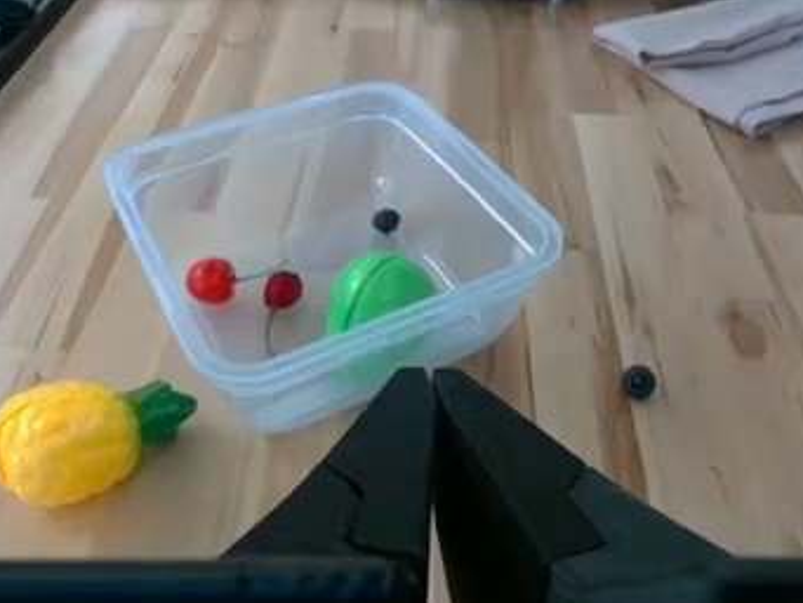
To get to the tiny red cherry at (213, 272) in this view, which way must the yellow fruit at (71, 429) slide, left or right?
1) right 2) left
1
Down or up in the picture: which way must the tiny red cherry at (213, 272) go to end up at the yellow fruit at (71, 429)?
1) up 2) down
2
